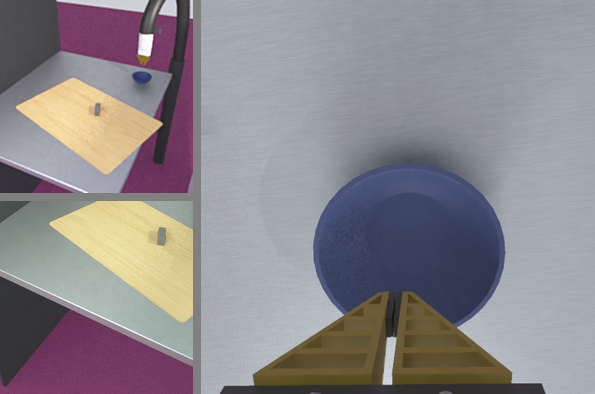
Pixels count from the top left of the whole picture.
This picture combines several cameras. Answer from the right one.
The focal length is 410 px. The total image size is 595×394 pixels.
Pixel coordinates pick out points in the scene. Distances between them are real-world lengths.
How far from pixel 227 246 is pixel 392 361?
138 millimetres

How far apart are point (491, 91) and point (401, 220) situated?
0.10 m

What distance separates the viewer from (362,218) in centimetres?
25.7

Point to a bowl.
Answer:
(410, 241)

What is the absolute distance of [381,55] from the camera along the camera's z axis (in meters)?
0.23

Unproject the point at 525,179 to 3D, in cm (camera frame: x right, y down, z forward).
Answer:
(7.9, -1.1, 25.1)

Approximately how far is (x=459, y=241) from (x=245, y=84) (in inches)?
6.22

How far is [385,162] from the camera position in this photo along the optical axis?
25.3cm

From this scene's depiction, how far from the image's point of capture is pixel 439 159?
25.0 centimetres

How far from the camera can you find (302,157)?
0.835ft

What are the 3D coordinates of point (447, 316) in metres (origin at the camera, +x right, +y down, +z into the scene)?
(0.030, 0.073, 0.250)

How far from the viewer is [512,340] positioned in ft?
0.94

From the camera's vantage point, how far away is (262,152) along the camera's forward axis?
10.03 inches

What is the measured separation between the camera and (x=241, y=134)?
25.2 cm

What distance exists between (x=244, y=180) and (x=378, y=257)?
0.10m
